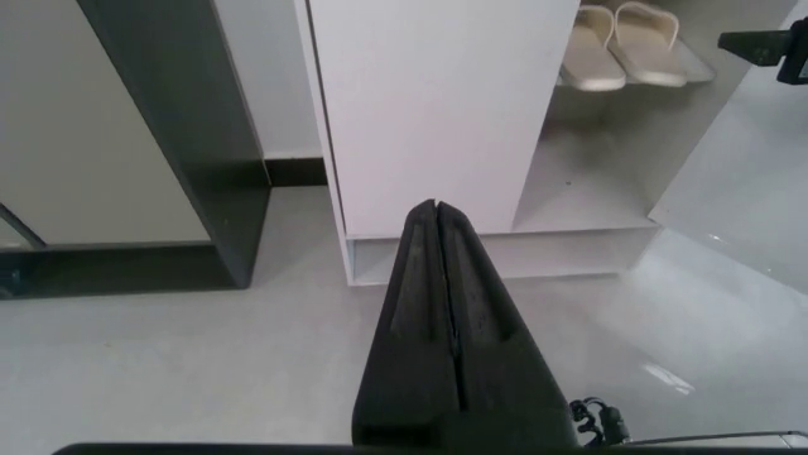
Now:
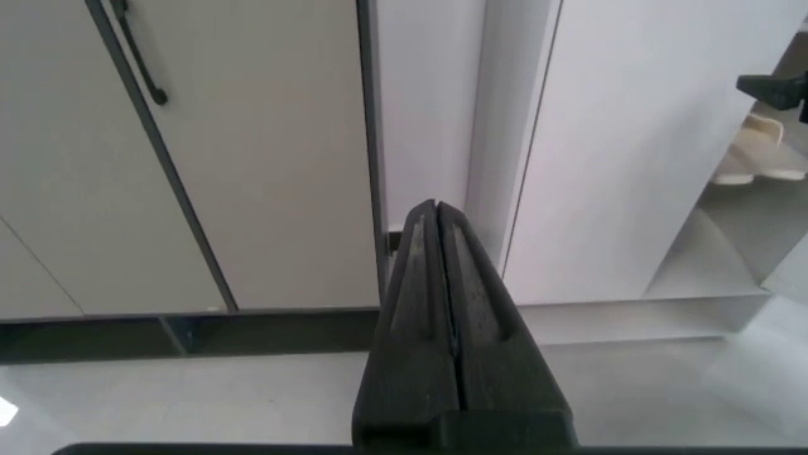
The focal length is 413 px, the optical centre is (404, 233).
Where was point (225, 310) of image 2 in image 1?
[29, 246]
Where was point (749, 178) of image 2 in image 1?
[619, 84]
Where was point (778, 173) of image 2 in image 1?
[657, 78]
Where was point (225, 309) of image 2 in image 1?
[28, 245]
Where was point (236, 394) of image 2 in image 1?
[68, 338]
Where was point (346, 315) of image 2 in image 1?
[199, 251]
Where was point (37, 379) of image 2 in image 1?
out of view
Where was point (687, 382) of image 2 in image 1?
[565, 322]
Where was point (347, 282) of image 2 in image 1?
[158, 213]
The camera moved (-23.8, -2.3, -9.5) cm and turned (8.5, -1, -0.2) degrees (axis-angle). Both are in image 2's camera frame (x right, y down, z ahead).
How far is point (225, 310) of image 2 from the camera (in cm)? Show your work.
In image 1: (29, 246)
Lens distortion: small
Corrected for the turn = (29, 246) rotated by (-8.5, 1, 0.2) degrees = (36, 306)
Disparity in x = 36 - 225 = -189 px
Pixels from centre = 36 - 404 = -368 px
Depth = (focal length · move right - pixels from centre · move ahead) / disparity = (413 · (-23.8) - (-368) · (-9.5)) / (-189) = (-9829.4 - 3496) / (-189) = -13325.4 / (-189) = 70.5 cm
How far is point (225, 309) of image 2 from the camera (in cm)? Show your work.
In image 1: (28, 245)
Lens distortion: small
Corrected for the turn = (28, 245) rotated by (-8.5, 1, 0.2) degrees = (35, 305)
Disparity in x = 35 - 225 = -190 px
Pixels from centre = 35 - 404 = -369 px
Depth = (focal length · move right - pixels from centre · move ahead) / disparity = (413 · (-23.8) - (-369) · (-9.5)) / (-190) = (-9829.4 - 3505.5) / (-190) = -13334.9 / (-190) = 70.2 cm
